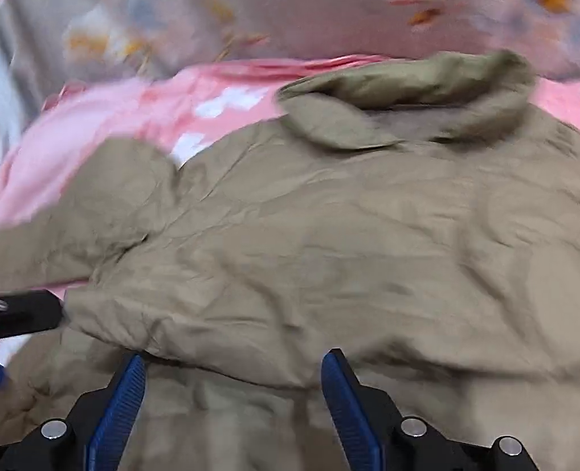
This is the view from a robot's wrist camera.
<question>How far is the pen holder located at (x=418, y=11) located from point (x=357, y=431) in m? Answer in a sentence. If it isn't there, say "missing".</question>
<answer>missing</answer>
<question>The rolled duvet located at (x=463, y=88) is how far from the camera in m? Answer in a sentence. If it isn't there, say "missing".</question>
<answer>missing</answer>
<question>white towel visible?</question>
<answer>No.</answer>
<question>I'd like the distance from the camera to point (x=102, y=267). (in m) Answer in a sentence.</question>
<answer>It's about 0.267 meters away.</answer>
